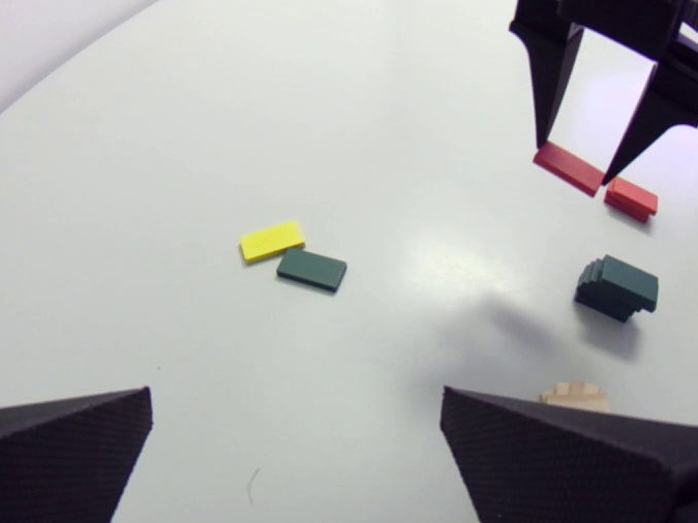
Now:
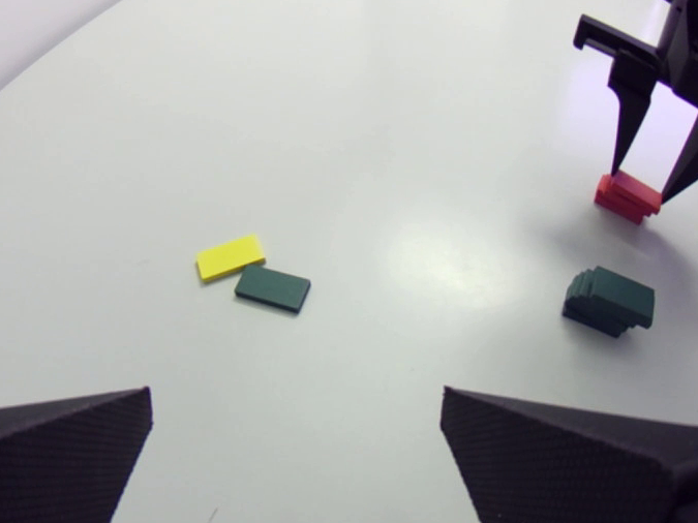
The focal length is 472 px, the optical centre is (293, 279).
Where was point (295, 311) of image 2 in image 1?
[333, 290]
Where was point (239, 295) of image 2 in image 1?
[281, 275]
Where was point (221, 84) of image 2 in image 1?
[255, 82]
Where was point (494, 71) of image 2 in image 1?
[511, 76]
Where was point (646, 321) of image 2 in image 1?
[651, 306]
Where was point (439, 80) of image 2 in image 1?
[461, 83]
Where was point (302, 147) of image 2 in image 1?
[334, 143]
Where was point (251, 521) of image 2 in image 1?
[292, 483]
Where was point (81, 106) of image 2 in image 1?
[116, 100]
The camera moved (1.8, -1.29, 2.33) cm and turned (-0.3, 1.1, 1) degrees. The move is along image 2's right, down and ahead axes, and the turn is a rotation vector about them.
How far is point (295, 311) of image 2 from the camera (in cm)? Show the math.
In image 1: (333, 290)
Lens distortion: small
With the camera's turn undone = (333, 290) rotated by (0.3, -1.1, -1) degrees = (324, 287)
Shift in x = 324 - 295 = 29 px
Pixels from centre = 324 - 293 = 31 px
Depth = (focal length * move right - pixels from centre * move ahead) / shift = (472 * 1.8 - 31 * 2.33) / 29 = (849.6 - 72.23) / 29 = 777.37 / 29 = 26.8 cm
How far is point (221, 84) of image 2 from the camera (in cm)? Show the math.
In image 1: (255, 82)
Lens distortion: too large to triangulate
Depth: about 42.4 cm
